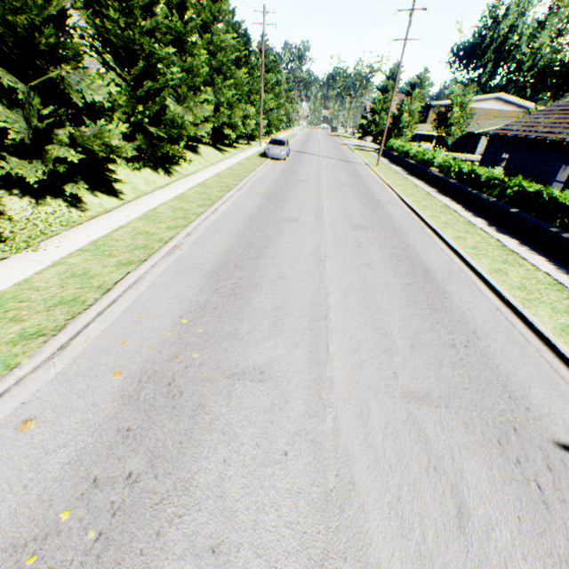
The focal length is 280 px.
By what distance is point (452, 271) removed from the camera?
27.1ft

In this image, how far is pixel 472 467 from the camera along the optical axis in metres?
3.47

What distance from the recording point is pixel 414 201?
1511 cm

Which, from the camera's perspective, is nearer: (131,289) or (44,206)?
(131,289)

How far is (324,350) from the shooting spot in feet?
16.5

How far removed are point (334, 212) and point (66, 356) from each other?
419 inches

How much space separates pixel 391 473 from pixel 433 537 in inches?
24.7

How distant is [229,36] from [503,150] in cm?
2035

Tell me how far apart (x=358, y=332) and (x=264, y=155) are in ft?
75.6

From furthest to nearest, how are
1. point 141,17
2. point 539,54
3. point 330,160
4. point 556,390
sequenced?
1. point 539,54
2. point 330,160
3. point 141,17
4. point 556,390

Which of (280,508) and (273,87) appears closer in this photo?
(280,508)

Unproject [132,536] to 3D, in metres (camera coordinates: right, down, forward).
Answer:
(-1.43, 2.36, 2.66)

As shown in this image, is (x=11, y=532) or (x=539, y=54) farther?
(x=539, y=54)

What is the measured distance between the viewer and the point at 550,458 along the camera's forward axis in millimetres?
3654

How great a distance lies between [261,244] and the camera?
8.89 metres

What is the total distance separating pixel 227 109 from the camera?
73.3 feet

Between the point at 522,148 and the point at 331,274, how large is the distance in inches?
653

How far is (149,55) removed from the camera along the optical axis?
472 inches

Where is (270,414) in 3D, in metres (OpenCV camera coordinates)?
(-0.19, 1.77, 3.87)

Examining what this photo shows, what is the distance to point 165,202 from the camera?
11555 mm

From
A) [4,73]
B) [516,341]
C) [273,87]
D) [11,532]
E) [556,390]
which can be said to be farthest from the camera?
[273,87]

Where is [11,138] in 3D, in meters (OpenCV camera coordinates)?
(-7.25, -3.88, 7.54)

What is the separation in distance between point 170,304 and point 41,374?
7.44 ft
